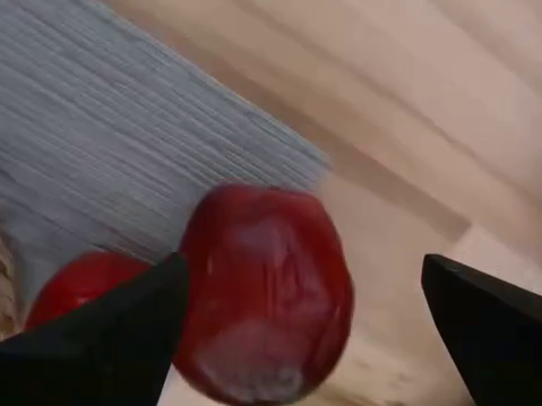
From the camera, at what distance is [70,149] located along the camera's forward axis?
168mm

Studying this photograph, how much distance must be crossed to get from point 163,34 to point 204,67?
20 millimetres

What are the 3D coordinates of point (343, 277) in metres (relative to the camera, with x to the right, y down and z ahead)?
(0.028, 0.029, 0.142)

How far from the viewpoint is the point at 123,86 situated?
0.158m

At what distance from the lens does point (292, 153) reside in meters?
0.171

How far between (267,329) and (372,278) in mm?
89

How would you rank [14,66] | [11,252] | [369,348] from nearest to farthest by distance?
[14,66], [11,252], [369,348]

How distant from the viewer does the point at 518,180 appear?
7.04 inches

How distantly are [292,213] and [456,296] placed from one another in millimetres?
66

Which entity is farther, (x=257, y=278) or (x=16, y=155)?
(x=16, y=155)

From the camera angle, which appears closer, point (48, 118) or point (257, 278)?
point (257, 278)

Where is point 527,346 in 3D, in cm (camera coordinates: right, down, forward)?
(4.8, 2.7, 6.7)

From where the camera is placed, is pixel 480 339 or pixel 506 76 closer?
pixel 480 339

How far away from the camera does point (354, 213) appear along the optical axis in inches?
7.28

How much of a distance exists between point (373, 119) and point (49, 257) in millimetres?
176

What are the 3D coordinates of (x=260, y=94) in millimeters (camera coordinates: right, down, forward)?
(-4, -47, 160)

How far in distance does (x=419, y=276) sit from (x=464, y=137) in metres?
0.078

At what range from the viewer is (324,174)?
0.176m

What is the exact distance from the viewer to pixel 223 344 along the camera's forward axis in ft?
0.441

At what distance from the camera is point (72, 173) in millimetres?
173

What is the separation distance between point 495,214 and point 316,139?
0.103 metres

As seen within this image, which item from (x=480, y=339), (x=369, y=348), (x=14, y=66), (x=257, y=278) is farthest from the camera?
(x=369, y=348)

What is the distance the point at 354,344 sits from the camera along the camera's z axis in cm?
22.0
